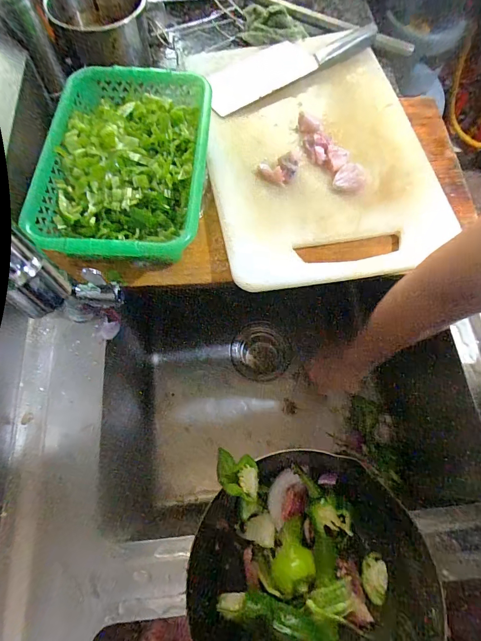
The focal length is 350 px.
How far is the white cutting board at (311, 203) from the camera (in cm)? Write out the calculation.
Edge pixels: (222, 239), (425, 154)
Physical span: about 29.2 cm
Apparent span = sqrt((425 - 222)^2 + (239 - 154)^2) = 220 px
Distance from the camera = focal length * physical span / apparent span = 350 * 29.2 / 220 = 46.5 cm
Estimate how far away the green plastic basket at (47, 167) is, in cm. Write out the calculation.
Edge pixels: (114, 66), (114, 258)
Physical span: about 23.2 cm
Apparent span = 258 - 66 = 192 px
Distance from the camera = focal length * physical span / apparent span = 350 * 23.2 / 192 = 42.3 cm
